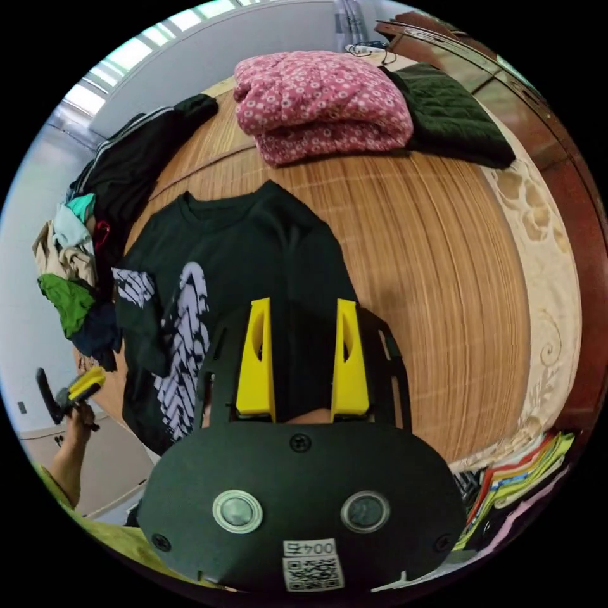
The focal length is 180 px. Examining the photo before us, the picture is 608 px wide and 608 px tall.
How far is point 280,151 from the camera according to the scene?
0.220 m

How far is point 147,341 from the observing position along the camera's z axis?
0.266 m

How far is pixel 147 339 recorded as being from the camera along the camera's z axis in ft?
0.873
